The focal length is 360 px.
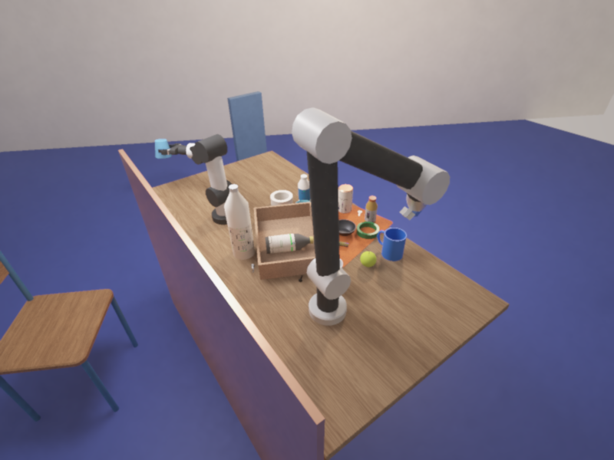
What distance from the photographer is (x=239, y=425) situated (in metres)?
1.750

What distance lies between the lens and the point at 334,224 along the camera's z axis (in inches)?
37.40

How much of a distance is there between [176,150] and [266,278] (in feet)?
2.668

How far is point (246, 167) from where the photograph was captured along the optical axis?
206.5 cm

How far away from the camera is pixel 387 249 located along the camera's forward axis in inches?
54.75

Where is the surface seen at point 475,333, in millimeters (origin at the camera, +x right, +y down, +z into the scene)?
(538, 332, 1145)

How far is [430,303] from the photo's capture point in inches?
48.71

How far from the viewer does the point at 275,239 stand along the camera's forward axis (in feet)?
4.647

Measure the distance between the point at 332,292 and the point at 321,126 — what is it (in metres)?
0.524

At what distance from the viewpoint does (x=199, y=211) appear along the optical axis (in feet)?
5.625

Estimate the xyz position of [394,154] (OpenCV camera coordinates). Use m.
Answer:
(0.215, -0.185, 0.878)

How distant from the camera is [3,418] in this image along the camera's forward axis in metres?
1.799

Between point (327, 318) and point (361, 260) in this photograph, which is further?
point (361, 260)

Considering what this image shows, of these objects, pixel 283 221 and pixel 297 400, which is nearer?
pixel 297 400

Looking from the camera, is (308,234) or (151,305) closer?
(308,234)

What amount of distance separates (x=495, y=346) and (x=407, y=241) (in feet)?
3.552

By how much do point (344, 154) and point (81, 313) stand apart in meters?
1.603
